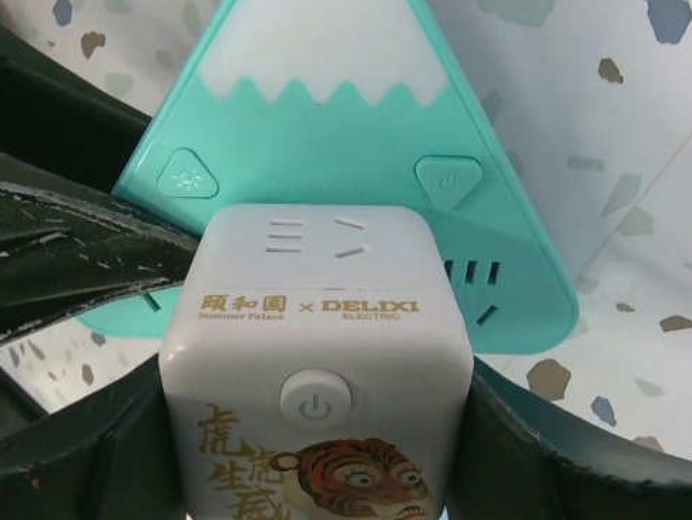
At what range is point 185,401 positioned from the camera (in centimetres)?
9.9

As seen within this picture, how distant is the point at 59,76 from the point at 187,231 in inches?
2.43

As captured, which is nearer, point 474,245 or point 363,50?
point 363,50

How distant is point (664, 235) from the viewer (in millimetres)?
167

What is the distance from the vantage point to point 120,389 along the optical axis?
0.10 m

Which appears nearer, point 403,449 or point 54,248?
point 403,449

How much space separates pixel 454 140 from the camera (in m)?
0.14

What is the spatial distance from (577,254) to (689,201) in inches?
1.35

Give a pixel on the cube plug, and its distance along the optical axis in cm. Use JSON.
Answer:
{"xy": [326, 298], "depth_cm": 10.5}

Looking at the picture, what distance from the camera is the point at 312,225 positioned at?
0.13 meters

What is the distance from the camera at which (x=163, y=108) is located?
0.13 metres

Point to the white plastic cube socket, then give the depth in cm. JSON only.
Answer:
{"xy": [319, 355], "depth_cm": 9.7}

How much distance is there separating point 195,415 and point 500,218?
3.50 inches

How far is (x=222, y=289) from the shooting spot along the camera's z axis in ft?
0.35

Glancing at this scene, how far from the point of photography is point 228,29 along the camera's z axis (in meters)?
0.12

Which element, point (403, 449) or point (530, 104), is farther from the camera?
point (530, 104)

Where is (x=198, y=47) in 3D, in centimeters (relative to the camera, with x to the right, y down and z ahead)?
(-3.4, -4.8, 12.8)

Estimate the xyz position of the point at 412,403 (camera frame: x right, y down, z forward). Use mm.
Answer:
(12, 26, 102)

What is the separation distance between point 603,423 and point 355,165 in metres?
0.14
